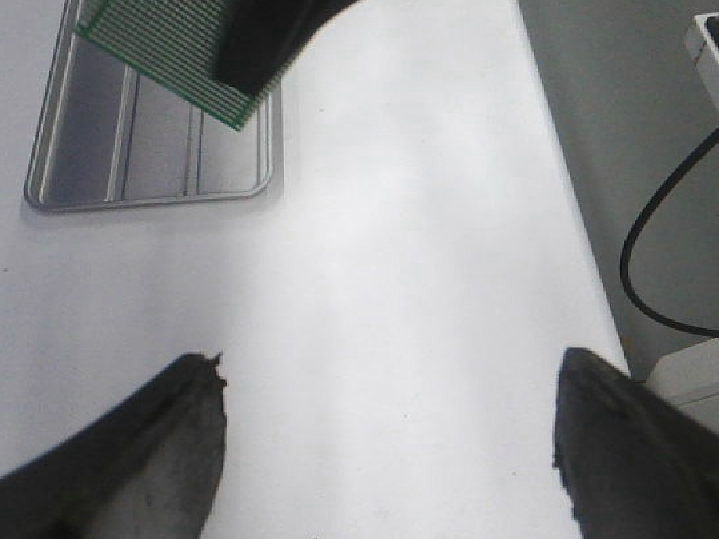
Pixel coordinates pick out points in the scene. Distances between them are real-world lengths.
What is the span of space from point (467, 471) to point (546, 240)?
140 mm

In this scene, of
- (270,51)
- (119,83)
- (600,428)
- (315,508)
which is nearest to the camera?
(600,428)

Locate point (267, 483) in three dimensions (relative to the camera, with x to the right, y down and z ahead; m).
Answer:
(-0.044, 0.103, 0.322)

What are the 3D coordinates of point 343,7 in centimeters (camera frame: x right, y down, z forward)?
(-0.7, -10.7, 26.5)

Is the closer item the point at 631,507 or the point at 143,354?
the point at 631,507

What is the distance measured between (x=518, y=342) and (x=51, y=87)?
1.104 feet

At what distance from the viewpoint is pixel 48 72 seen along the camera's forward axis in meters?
0.451

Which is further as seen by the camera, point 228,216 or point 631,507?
point 228,216

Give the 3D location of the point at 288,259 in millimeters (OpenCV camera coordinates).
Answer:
(-41, -6, 379)

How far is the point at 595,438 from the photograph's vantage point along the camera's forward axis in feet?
0.324

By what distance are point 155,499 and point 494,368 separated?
273 millimetres

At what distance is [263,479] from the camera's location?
1.059 ft

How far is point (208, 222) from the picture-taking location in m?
0.392

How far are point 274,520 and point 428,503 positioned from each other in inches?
2.87

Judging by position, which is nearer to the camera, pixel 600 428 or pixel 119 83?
pixel 600 428

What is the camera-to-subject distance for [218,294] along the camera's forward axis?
370 millimetres

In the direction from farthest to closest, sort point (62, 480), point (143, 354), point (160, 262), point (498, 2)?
1. point (498, 2)
2. point (160, 262)
3. point (143, 354)
4. point (62, 480)

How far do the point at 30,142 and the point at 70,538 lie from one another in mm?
412

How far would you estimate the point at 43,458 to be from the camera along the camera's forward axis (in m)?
0.080

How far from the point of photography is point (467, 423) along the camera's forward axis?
33.1 centimetres

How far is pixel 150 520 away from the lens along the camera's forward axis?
0.088 meters

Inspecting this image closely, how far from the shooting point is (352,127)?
1.386 feet

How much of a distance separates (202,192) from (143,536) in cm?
33.0
